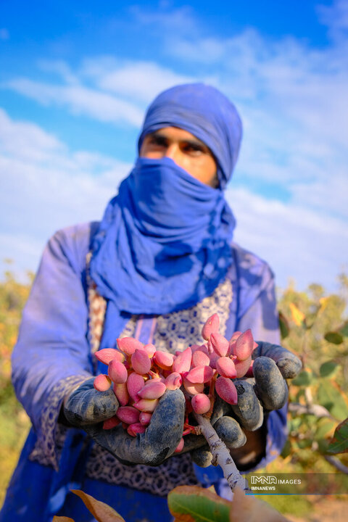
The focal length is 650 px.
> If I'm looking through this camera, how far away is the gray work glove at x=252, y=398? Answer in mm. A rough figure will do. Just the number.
631
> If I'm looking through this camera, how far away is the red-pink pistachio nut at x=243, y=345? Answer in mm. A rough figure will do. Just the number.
609
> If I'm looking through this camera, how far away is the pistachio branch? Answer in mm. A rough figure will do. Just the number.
555
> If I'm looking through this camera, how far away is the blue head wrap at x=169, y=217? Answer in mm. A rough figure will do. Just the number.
1131
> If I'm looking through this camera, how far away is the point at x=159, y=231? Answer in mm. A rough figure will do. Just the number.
1119
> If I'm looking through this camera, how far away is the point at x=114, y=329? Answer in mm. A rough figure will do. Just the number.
999
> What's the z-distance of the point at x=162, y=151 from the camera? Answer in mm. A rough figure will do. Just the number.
1153
